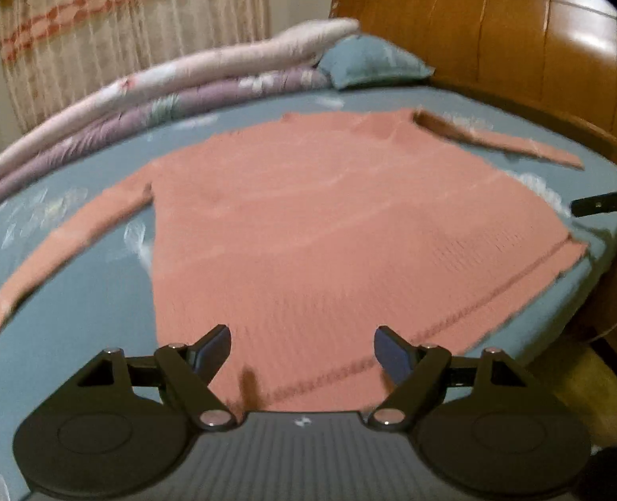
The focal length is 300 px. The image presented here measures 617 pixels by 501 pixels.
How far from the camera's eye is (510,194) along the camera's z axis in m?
0.310

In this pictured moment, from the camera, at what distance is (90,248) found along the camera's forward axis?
0.973 feet

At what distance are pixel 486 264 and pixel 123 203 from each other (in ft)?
1.471

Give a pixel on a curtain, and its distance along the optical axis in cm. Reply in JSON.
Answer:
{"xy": [107, 45], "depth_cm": 147.2}

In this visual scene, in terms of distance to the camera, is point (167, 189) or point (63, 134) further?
point (63, 134)

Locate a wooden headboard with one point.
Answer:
(524, 53)

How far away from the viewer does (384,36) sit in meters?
1.095

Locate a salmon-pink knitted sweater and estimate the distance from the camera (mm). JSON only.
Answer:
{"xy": [318, 231], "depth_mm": 273}

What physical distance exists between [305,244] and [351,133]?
1.055 ft

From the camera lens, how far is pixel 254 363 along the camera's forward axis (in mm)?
174

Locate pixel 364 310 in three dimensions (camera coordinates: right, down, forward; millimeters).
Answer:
(39, 42, 201)

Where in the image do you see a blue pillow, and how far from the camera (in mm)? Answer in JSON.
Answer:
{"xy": [369, 61], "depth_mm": 876}

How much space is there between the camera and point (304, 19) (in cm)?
198.0

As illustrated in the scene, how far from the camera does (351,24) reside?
90.7 centimetres

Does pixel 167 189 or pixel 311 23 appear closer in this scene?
pixel 167 189

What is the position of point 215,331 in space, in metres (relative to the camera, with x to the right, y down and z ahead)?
(-0.043, 0.037, 0.128)

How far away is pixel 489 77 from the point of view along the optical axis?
733 millimetres

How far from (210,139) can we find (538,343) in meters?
0.620

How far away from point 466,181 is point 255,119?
20.94 inches

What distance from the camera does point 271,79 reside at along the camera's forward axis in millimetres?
907

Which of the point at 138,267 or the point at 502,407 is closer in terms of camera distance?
the point at 502,407
